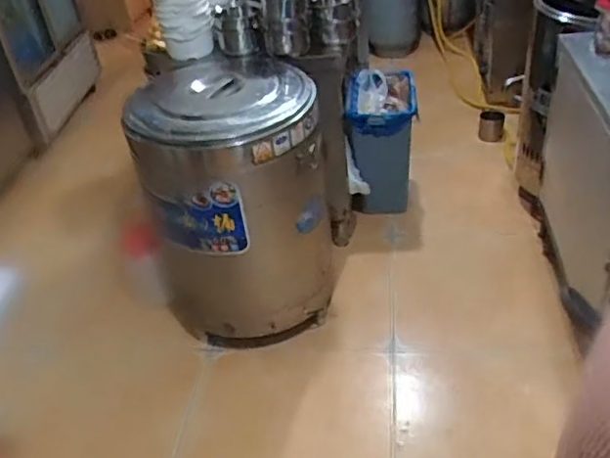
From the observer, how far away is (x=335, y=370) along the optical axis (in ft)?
6.143

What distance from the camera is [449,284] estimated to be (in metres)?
2.242

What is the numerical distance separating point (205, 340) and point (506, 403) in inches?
38.25

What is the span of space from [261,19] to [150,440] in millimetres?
1513

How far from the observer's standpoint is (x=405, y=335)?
6.579 ft

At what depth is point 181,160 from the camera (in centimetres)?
154.8

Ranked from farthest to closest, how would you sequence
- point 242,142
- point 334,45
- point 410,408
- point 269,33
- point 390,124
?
point 390,124, point 334,45, point 269,33, point 410,408, point 242,142

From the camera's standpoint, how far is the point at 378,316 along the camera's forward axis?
207.4cm

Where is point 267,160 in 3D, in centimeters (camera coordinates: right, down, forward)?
(-9.9, -17.9, 159.0)

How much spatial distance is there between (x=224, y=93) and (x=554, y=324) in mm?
1313

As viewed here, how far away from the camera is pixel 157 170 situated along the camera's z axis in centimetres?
156.0

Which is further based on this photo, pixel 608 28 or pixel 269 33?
pixel 269 33

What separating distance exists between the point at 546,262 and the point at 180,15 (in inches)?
62.91

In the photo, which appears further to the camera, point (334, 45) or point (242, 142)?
point (334, 45)

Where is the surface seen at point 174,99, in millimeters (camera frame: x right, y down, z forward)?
(-365, -363, 1693)

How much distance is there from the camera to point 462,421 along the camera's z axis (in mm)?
1722

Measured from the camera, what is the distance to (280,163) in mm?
1624

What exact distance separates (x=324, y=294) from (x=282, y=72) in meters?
0.699

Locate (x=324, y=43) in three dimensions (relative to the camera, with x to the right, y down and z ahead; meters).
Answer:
(0.069, -0.666, 2.174)

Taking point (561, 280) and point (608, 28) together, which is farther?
point (561, 280)

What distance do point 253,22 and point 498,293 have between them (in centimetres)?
128.6

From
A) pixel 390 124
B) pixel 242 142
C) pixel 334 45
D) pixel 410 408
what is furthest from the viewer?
pixel 390 124

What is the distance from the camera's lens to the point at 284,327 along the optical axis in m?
1.902
